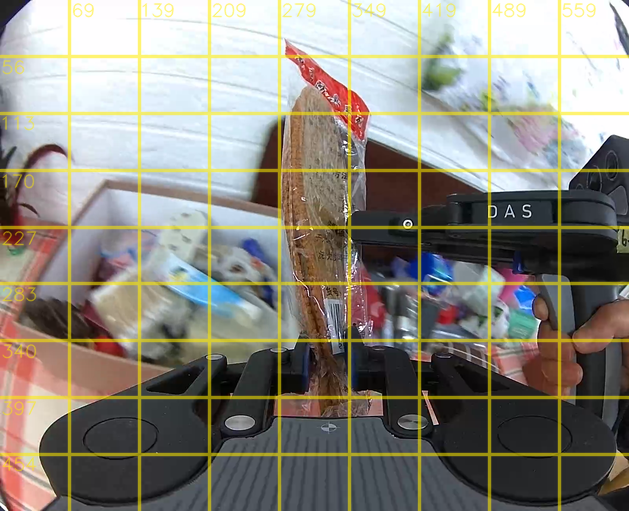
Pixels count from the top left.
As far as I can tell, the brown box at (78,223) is 11 inches from the camera.
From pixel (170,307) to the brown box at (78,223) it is 7 inches.
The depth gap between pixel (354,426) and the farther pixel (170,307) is 8 inches.
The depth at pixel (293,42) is 11 inches.
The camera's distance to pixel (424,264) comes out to 19 inches.
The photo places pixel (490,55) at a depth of 10 inches.
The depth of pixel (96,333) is 10 inches.
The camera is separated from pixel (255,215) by 16 inches.
